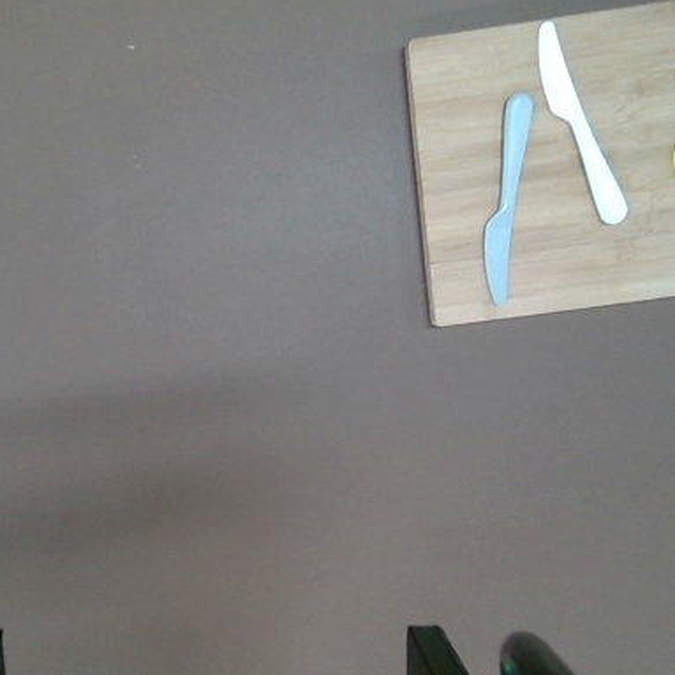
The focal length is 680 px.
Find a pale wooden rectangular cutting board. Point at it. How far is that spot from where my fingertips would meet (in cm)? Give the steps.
Where the fingertips would meet: pixel (205, 638), depth ≈ 16.4 cm
Pale wooden rectangular cutting board: pixel (459, 229), depth ≈ 58.0 cm
Ahead = object depth - fingertip depth = 58.0 - 16.4 = 41.6 cm
Right of the fingertips ≈ 18.8 cm
Down from the fingertips ≈ -19.7 cm
Straight-line distance = √(ahead² + right² + down²) = √(41.6² + 18.8² + (-19.7)²) = 49.7 cm
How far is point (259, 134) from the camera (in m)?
0.584
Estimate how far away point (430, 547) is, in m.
0.637
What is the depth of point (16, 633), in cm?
65.7
